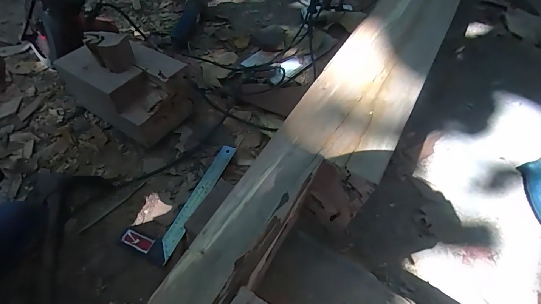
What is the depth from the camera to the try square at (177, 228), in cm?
65.1
